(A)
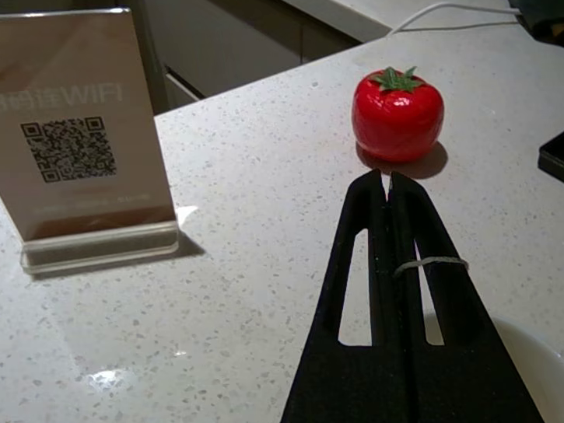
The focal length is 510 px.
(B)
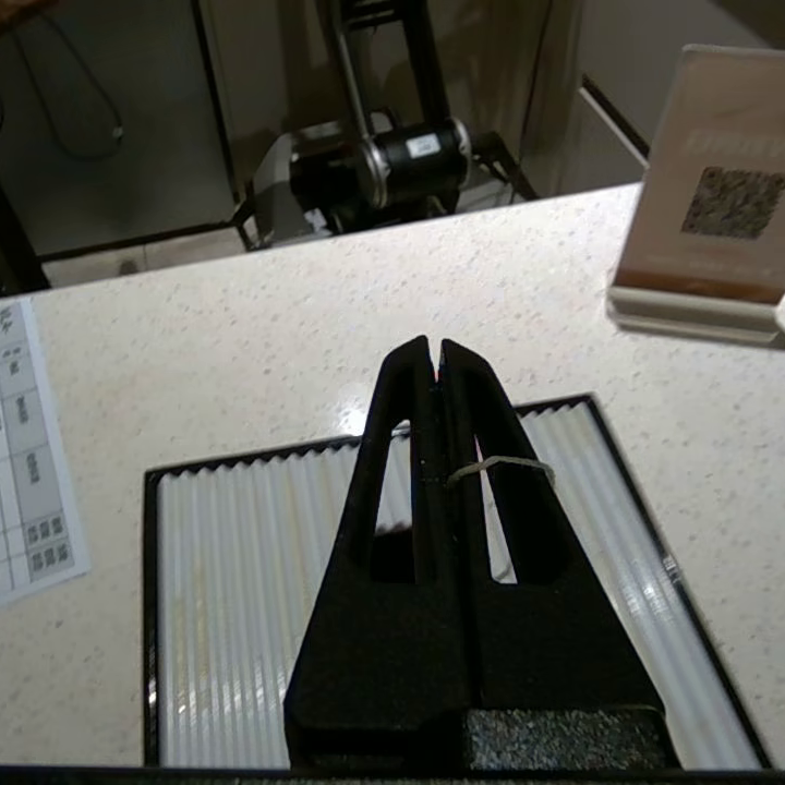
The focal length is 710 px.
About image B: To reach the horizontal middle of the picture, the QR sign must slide left.
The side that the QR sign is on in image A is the left.
